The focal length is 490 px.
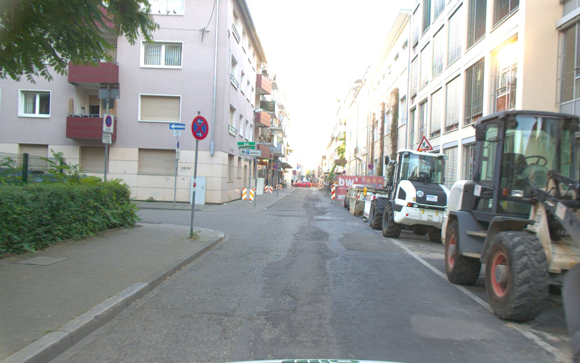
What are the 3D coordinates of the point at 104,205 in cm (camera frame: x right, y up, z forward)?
(-454, -61, 1166)

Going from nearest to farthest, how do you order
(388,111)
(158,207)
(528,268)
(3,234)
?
(528,268) → (3,234) → (158,207) → (388,111)

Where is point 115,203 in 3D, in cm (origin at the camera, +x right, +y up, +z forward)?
(-452, -60, 1229)

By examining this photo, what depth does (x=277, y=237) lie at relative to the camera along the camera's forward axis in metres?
14.2

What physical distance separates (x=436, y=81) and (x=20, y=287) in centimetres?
2429

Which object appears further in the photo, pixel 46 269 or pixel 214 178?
pixel 214 178

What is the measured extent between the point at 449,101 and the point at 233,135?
43.3 ft

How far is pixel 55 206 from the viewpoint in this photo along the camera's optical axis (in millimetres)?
9287

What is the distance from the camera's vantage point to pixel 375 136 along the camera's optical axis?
174ft

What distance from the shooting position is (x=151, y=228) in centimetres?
1549

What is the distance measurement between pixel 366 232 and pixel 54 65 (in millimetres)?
10391

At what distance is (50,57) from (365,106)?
52.4 metres

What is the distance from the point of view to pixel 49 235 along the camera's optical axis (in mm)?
9110

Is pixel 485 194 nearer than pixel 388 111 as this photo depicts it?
Yes

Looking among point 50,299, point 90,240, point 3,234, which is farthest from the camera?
point 90,240

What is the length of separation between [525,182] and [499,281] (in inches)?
62.1

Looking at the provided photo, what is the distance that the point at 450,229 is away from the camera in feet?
28.0

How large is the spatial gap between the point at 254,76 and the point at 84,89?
15385mm

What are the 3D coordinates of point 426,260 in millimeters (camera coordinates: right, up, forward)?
(2916, -1735, 10810)

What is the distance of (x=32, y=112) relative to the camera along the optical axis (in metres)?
27.1

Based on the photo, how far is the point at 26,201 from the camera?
858cm

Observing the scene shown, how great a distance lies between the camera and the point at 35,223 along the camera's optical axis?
8.57 metres

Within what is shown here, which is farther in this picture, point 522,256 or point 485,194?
point 485,194
